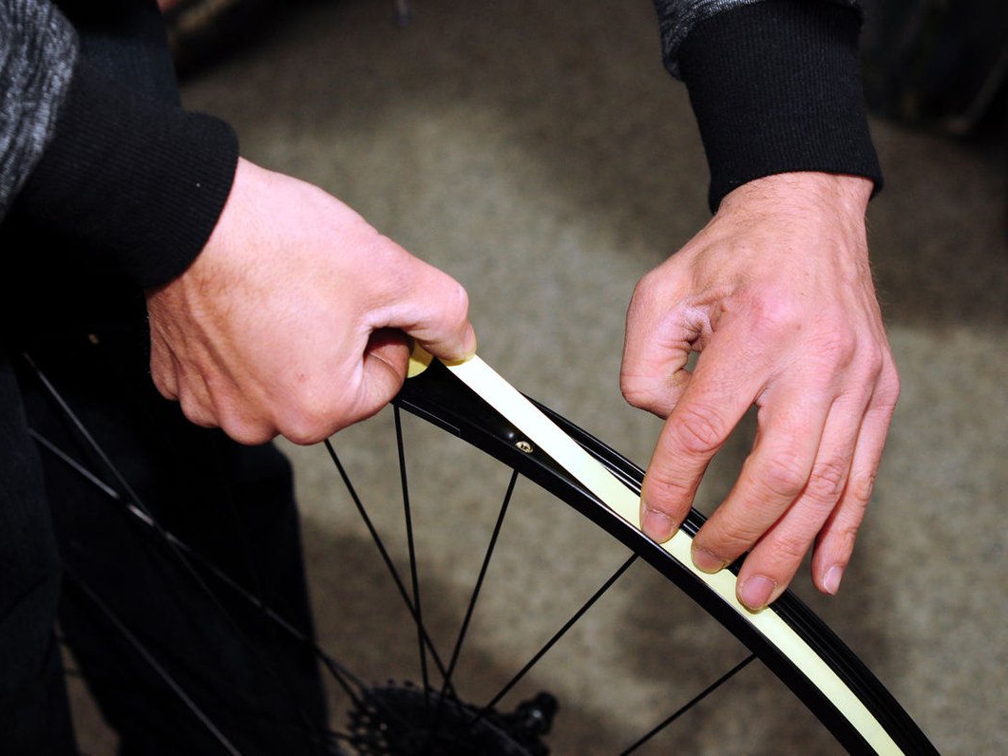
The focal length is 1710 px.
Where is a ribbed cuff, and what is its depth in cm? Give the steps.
Pixel: (130, 180)
Edges: (48, 146), (215, 219)
Size in the image = √((215 − 48)² + (219 − 146)²) = 182 px
Physical size ≈ 7.0 cm
Depth = focal length × physical size / size in the image = 1710 × 7.0 / 182 = 65.8 cm
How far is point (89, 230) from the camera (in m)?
0.662
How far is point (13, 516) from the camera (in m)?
0.868
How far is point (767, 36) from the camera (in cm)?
75.8
